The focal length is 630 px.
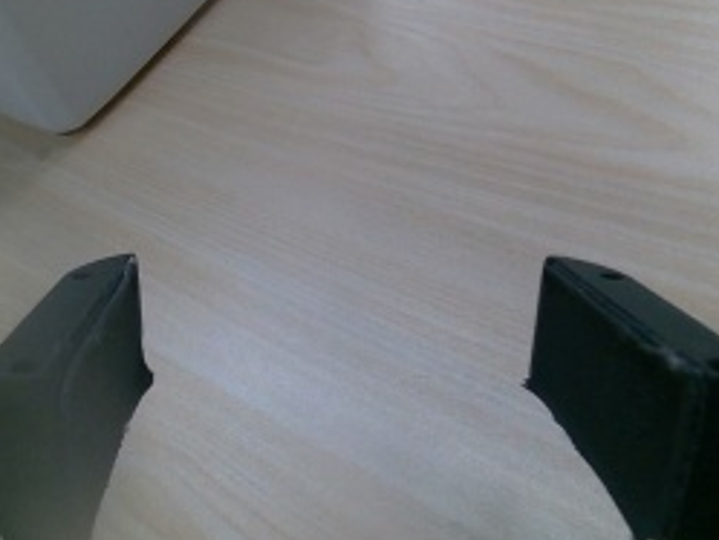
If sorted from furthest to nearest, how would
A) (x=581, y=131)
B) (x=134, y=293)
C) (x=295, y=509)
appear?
1. (x=581, y=131)
2. (x=295, y=509)
3. (x=134, y=293)

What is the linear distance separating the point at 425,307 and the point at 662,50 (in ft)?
0.410

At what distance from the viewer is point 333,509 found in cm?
15.4

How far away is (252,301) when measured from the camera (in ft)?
0.613

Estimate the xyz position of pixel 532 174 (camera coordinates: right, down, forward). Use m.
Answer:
(0.053, -0.030, 0.201)

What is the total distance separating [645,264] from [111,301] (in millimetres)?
148

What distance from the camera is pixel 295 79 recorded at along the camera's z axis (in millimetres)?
235

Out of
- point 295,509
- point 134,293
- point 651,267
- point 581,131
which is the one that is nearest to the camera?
point 134,293

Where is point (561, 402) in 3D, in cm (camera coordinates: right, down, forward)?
(3.1, 2.0, 10.1)

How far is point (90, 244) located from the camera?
0.671 ft

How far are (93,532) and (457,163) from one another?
0.151 meters

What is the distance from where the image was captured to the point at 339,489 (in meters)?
0.156

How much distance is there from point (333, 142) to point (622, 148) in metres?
0.090

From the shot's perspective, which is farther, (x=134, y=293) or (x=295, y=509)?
(x=295, y=509)

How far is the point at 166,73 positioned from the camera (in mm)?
246

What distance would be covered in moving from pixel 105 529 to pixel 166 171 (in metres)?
0.120

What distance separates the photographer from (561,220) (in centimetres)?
19.1

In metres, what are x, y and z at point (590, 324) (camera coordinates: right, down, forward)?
(0.031, 0.008, 0.091)

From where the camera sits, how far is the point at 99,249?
20.3 centimetres

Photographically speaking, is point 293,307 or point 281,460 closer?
point 281,460

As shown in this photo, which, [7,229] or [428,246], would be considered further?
[7,229]

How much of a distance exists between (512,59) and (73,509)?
20.6 centimetres

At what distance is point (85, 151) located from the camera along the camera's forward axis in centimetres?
22.8
